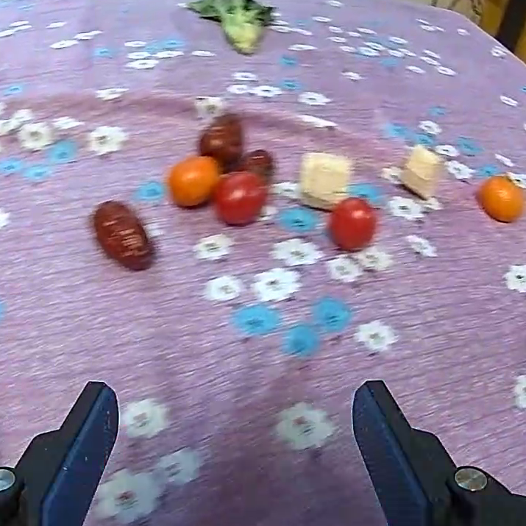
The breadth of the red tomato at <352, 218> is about 3 centimetres.
